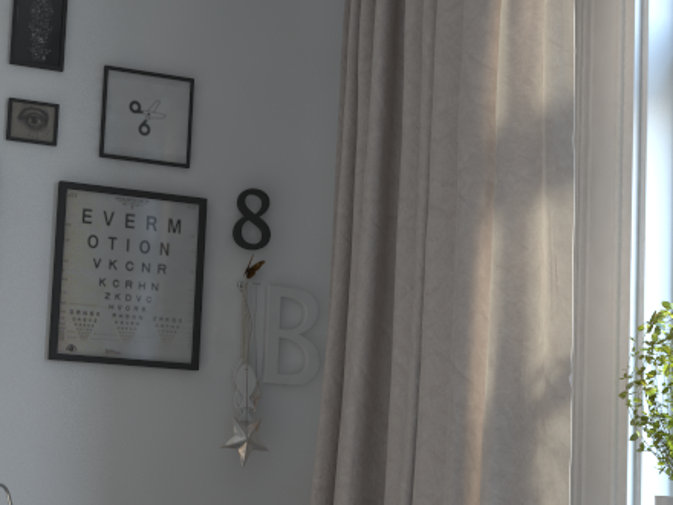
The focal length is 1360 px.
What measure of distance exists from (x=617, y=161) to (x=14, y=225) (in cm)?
134

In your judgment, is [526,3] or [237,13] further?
[237,13]

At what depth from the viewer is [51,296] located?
10.1 ft

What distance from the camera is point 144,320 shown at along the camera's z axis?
3159 mm

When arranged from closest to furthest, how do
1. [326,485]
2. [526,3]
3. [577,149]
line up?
[526,3]
[577,149]
[326,485]

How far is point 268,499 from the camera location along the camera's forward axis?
3.25 meters

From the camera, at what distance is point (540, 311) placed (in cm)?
244

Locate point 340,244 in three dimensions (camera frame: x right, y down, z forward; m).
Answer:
(0.01, -0.02, 3.07)

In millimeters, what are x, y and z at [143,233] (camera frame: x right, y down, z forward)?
(-457, -46, 3184)

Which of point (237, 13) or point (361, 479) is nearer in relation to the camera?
point (361, 479)

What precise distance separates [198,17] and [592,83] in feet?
3.49

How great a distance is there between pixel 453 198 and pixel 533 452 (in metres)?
0.55

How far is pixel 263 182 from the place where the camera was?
3352mm

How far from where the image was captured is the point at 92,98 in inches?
125

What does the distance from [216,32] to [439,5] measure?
76cm

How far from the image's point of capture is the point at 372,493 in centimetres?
284

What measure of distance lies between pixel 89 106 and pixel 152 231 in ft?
1.08

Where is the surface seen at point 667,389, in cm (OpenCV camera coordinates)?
(57, 24, 243)

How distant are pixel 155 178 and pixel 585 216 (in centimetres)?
106

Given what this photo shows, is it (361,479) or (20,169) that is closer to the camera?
(361,479)

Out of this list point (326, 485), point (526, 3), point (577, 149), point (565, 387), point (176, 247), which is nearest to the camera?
point (565, 387)

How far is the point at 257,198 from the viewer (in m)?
3.34

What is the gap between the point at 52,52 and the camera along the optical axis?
3.15 meters
